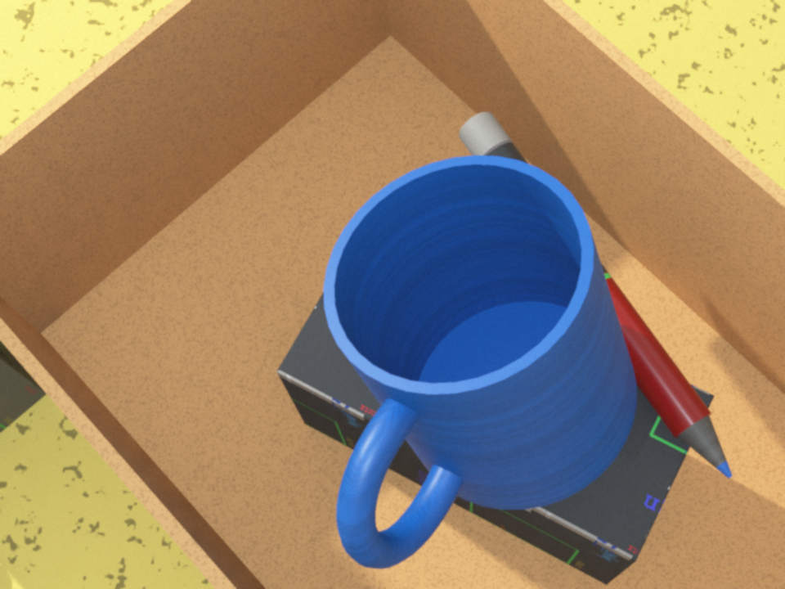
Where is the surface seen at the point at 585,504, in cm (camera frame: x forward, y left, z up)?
(37.3, -5.9, -6.5)

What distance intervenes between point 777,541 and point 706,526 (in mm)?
26

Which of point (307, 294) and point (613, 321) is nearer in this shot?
point (613, 321)

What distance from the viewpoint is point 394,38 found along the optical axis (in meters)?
0.52

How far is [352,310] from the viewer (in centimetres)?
33.0

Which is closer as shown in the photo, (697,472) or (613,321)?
(613,321)

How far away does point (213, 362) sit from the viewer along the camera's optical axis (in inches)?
18.74

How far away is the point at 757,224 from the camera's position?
381mm

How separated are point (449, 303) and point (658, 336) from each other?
127mm

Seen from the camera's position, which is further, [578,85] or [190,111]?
[190,111]

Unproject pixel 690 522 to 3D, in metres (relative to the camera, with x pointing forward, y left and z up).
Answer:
(0.447, -0.110, -0.084)

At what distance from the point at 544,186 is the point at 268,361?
190 millimetres

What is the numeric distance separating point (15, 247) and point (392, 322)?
0.491 feet

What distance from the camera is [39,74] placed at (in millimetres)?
525

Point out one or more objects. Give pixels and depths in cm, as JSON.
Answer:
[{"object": "mug", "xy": [468, 312], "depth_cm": 38.5}]

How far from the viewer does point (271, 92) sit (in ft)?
1.57

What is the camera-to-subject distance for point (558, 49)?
1.324 ft

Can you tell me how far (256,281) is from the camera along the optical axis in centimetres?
48.6
